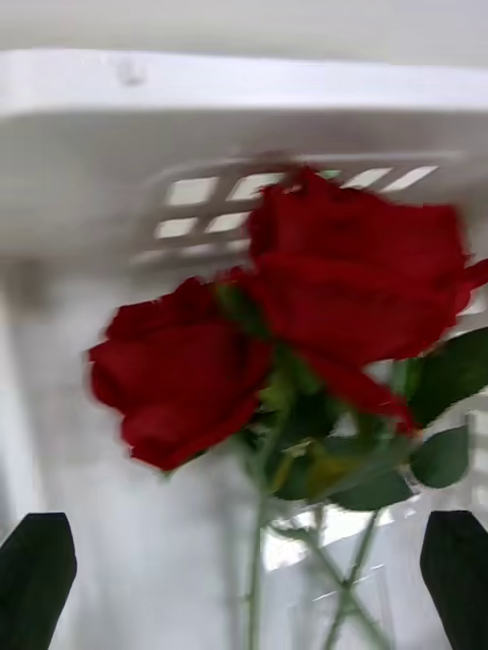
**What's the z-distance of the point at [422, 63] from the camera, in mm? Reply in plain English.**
Approximately 279 mm.

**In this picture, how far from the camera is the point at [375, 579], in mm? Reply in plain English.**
Roughly 253 mm.

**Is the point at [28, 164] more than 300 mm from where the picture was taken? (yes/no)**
no

